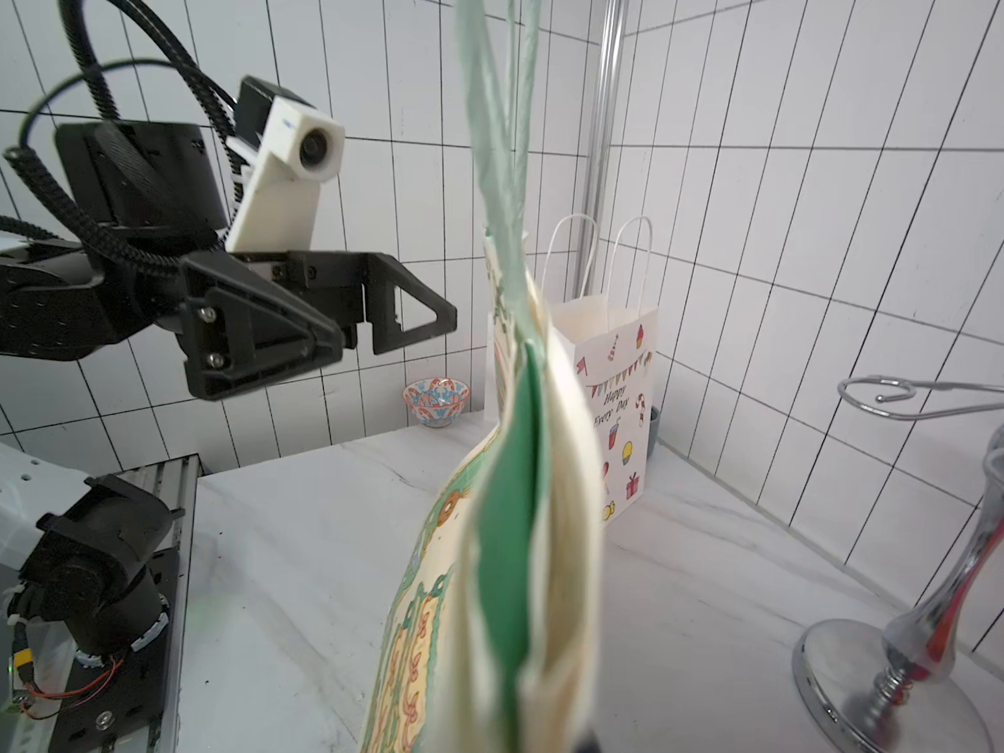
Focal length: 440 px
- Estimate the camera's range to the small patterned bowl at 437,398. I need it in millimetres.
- 791 millimetres
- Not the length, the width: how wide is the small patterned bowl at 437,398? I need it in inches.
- 3.9 inches
